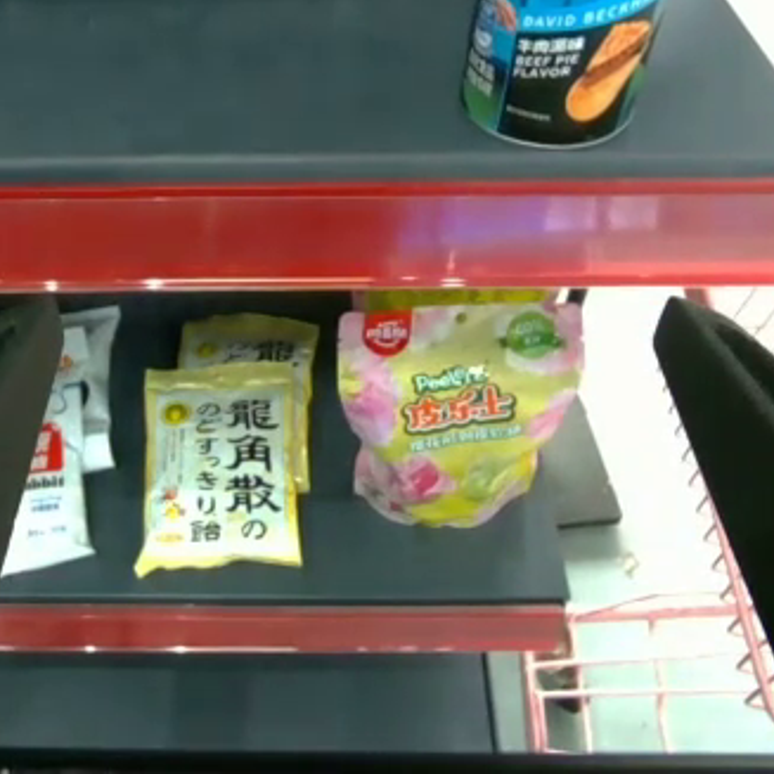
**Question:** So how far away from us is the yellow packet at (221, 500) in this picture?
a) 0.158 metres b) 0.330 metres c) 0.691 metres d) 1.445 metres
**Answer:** c

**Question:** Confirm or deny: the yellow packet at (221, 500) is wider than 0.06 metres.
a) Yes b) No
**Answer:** a

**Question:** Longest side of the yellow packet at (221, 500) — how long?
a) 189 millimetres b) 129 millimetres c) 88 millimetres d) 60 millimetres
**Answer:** a

